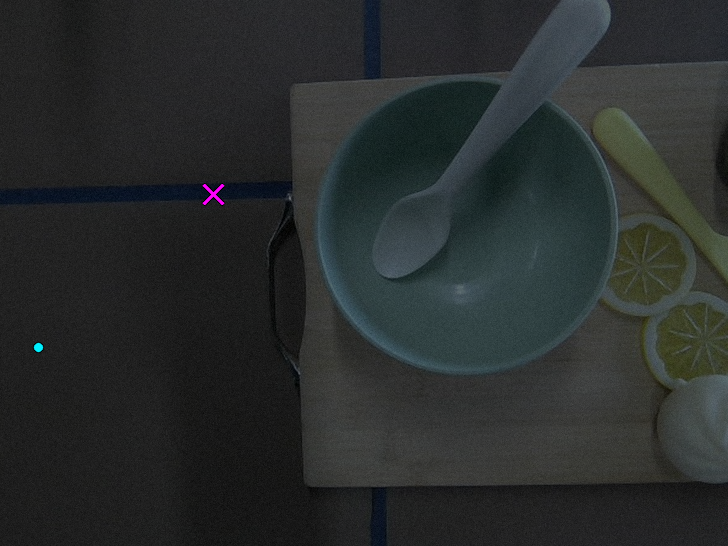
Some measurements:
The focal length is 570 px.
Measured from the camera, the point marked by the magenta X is 350 mm away.
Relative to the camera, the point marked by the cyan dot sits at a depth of 357 mm.
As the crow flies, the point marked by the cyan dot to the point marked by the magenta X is 149 mm.
